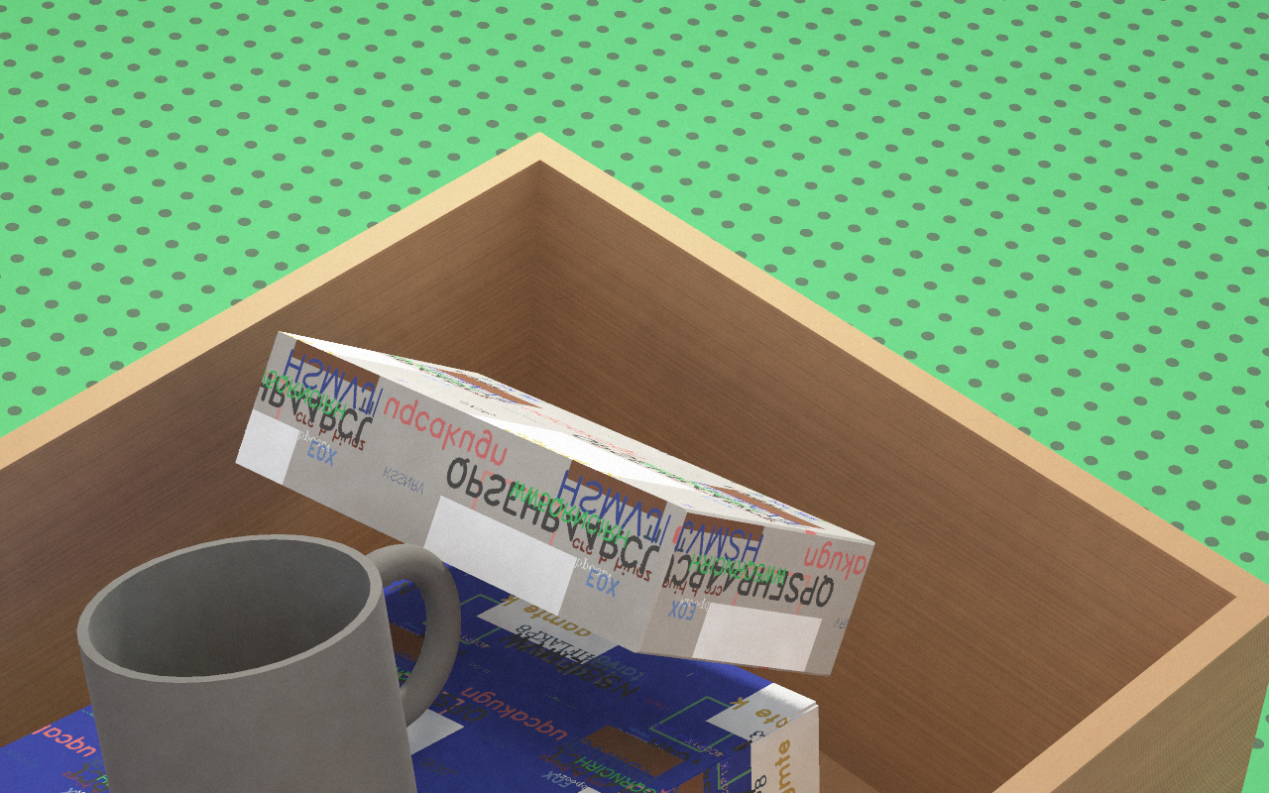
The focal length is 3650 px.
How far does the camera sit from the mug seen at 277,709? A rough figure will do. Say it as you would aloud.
Ninety-three centimetres.
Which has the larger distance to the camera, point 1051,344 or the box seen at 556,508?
Point 1051,344.
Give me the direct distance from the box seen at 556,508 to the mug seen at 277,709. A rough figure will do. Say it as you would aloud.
Ten centimetres.
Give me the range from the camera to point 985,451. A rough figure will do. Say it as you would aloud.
One hundred nine centimetres.
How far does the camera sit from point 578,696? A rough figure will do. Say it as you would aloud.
One hundred seven centimetres.
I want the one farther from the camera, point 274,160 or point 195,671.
Point 274,160.
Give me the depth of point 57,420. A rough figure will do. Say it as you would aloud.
One hundred seven centimetres.
